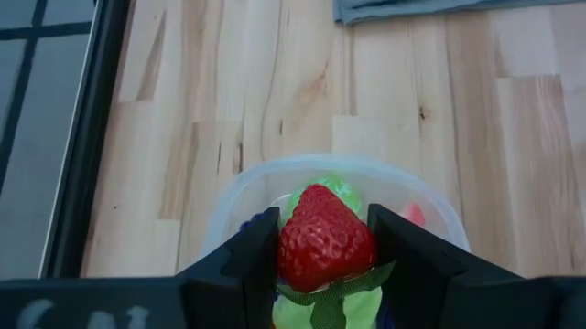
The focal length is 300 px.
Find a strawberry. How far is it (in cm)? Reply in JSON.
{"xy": [326, 255], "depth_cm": 8.1}
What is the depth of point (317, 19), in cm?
28.1
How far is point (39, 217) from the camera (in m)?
1.25
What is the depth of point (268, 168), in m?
0.21
